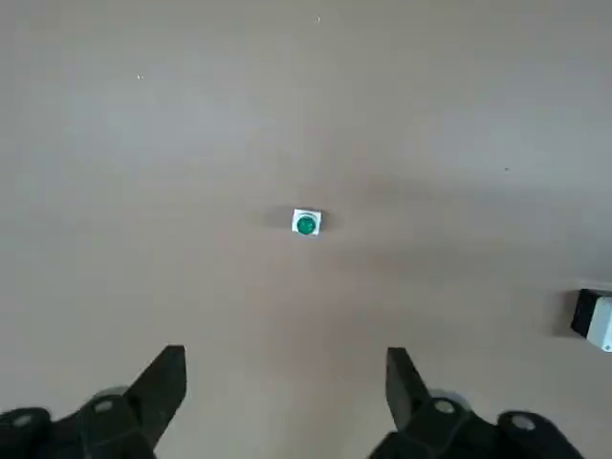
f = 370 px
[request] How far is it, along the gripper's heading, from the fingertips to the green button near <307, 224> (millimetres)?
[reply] Roughly 336mm ahead of the tips.
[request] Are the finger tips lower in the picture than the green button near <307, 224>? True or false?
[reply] True.
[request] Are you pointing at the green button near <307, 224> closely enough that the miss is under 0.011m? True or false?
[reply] False.
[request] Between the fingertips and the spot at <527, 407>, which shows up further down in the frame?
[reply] The spot at <527, 407> is further down in the frame.
